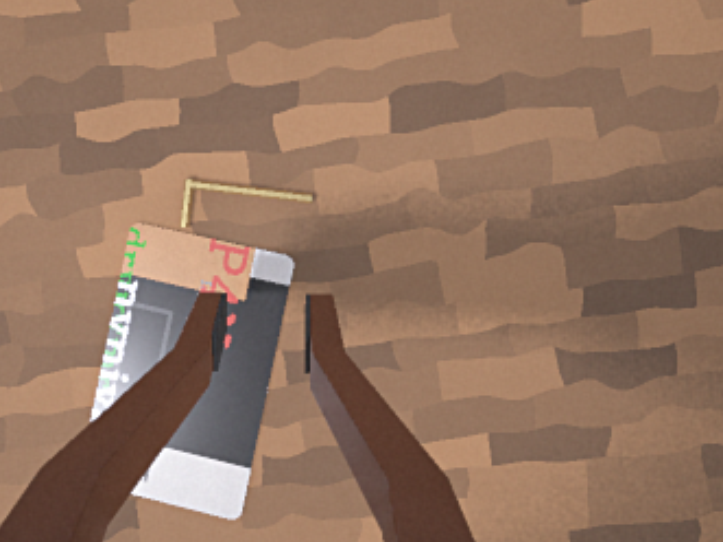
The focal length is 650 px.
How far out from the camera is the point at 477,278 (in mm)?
207

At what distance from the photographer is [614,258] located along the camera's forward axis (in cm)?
20.7

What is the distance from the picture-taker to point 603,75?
0.201 metres

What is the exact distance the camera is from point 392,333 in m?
0.209

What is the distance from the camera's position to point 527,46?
19.9 cm

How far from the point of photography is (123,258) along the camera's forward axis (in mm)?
205

